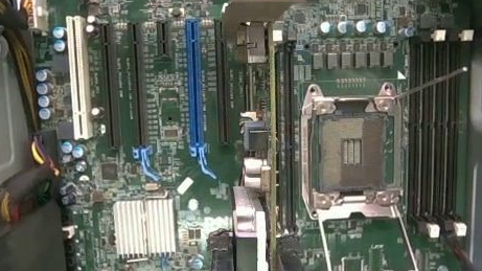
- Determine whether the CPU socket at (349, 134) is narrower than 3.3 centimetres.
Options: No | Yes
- No
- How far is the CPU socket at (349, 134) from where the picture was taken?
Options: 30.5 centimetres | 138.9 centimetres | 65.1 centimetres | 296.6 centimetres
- 30.5 centimetres
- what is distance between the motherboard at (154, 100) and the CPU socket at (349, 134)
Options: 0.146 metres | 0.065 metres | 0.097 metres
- 0.146 metres
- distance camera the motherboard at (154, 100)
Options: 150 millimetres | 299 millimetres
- 299 millimetres
